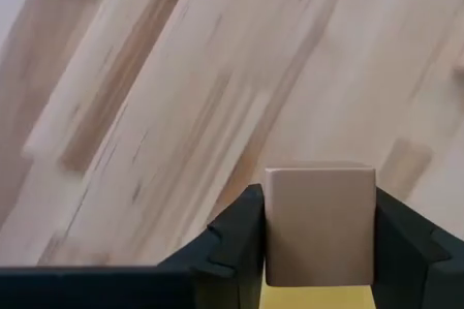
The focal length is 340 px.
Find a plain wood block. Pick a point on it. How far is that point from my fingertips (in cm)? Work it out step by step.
Where the fingertips would meet: pixel (314, 203), depth ≈ 11.0 cm
Plain wood block: pixel (318, 193), depth ≈ 8.7 cm
Forward = object depth - fingertip depth = 8.7 - 11.0 = -2.3 cm
Right of the fingertips ≈ -0.1 cm
Down from the fingertips ≈ -0.6 cm
Total distance = √(forward² + right² + down²) = √((-2.3)² + (-0.1)² + (-0.6)²) = 2.4 cm
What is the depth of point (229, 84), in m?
0.235
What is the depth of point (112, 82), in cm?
22.8
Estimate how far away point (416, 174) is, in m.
0.246
